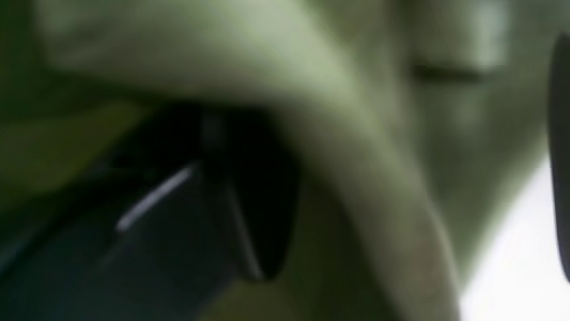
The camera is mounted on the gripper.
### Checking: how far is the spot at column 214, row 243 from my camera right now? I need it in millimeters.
about 95 mm

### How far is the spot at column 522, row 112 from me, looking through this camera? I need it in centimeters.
about 12.7 cm

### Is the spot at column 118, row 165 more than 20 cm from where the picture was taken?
no

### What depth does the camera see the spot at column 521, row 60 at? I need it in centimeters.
about 12.8 cm

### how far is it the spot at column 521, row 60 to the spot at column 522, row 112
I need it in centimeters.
about 1.3 cm

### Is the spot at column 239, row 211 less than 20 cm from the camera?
yes

